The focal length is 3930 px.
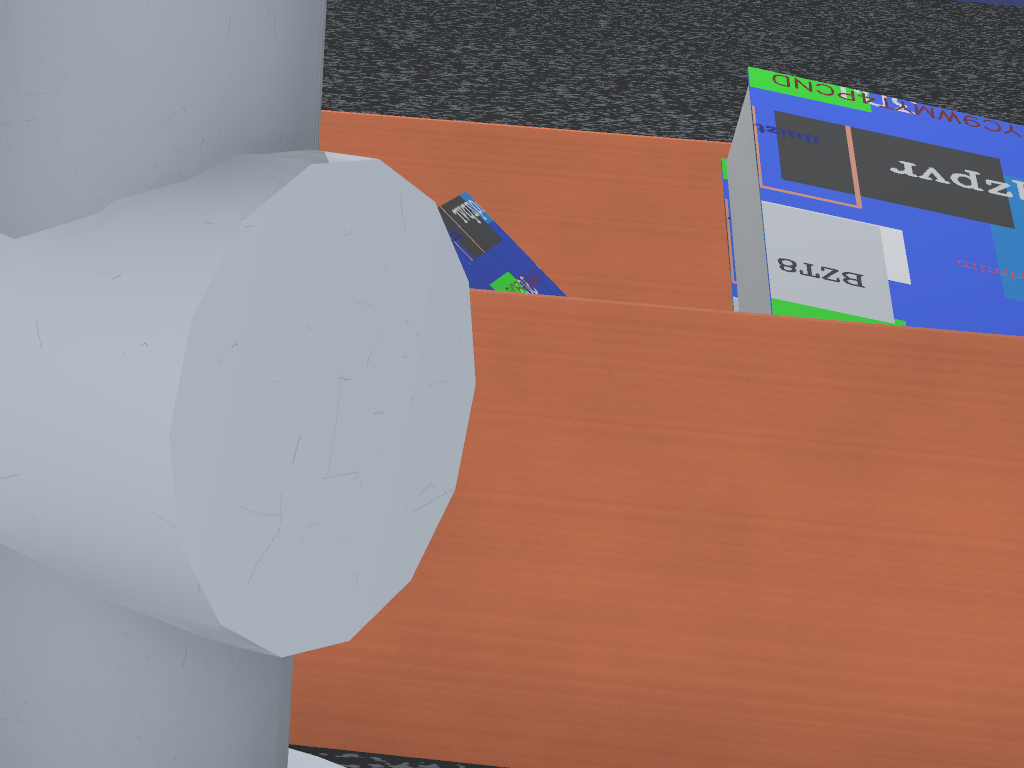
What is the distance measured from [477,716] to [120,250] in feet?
0.900

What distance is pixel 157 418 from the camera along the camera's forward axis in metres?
0.730

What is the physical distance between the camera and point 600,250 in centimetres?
136.8

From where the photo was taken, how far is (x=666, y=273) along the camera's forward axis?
1365 mm

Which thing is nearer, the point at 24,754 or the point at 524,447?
the point at 24,754

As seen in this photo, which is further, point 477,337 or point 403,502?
point 477,337

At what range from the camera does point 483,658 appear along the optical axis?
0.987 metres

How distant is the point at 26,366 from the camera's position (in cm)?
74.8

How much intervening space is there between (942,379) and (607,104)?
5.808 ft

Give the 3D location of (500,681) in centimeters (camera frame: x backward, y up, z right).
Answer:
(-98.7, -7.5, -0.3)

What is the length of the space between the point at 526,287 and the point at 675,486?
207 millimetres

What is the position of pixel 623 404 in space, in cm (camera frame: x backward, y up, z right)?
(-97.0, -0.5, 2.8)

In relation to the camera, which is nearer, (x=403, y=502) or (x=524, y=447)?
(x=403, y=502)

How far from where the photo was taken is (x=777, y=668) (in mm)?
974

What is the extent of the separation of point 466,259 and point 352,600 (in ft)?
1.188

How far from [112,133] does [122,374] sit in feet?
0.161

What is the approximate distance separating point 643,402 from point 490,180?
0.411 meters

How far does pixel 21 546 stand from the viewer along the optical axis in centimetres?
76.7

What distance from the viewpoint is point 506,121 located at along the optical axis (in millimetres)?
2560

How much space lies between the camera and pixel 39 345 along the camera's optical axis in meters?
0.747

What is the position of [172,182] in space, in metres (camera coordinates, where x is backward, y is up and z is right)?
(-0.756, 0.039, -0.065)
